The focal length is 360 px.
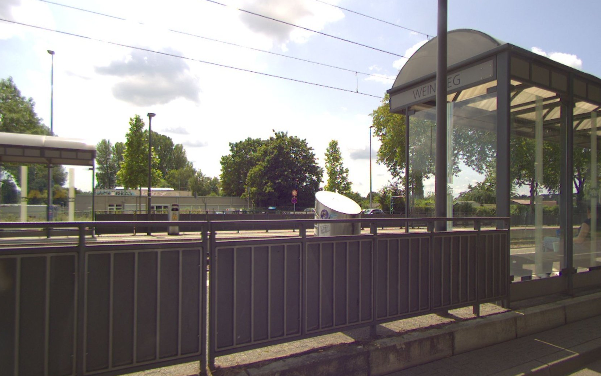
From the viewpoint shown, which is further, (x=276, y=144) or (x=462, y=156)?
(x=276, y=144)

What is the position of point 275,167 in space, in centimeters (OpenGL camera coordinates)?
(-437, 341, -6183)

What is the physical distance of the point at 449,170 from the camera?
4648 mm

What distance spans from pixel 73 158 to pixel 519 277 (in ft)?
45.1

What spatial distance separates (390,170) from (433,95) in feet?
135

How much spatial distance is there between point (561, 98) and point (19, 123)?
4686 cm

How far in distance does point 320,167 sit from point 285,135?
29.8 feet

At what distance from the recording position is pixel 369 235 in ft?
9.85

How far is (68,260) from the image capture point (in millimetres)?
9031

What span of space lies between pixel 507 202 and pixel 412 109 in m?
2.42

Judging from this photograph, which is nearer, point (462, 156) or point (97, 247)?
point (97, 247)

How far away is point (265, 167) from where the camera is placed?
63829 millimetres

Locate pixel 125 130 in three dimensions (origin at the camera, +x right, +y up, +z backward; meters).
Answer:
(-14.41, 4.51, -29.07)

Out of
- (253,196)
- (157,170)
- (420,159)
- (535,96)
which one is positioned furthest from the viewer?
(253,196)

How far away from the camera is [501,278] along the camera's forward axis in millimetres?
3962

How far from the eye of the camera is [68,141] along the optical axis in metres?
11.3

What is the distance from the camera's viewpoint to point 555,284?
4.66 m

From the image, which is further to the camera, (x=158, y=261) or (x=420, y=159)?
(x=420, y=159)

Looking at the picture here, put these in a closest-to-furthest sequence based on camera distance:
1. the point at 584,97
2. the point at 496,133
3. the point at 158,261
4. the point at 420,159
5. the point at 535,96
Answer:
the point at 496,133 < the point at 535,96 < the point at 584,97 < the point at 158,261 < the point at 420,159

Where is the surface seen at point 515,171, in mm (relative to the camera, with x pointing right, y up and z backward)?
(27562, 1942, -47223)

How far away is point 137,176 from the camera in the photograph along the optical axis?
29.4m

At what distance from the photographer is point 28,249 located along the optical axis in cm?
925

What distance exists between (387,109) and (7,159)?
1265 cm
